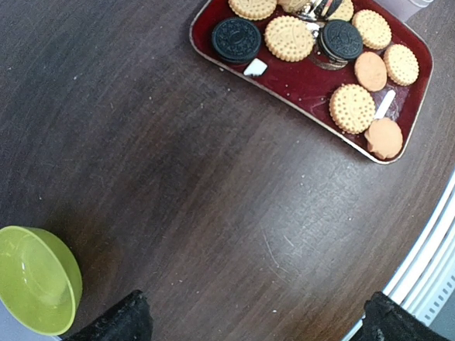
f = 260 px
- left/right shift for the red tray located at 305,86: right 5 cm
- left/right shift for the lime-green round bowl located at 40,273: left 23 cm
- the lime-green round bowl located at 40,273 ahead of fingertips along the approach axis: 7 cm
- the red tray located at 305,86 up/down from approach axis (gripper frame): up 7 cm
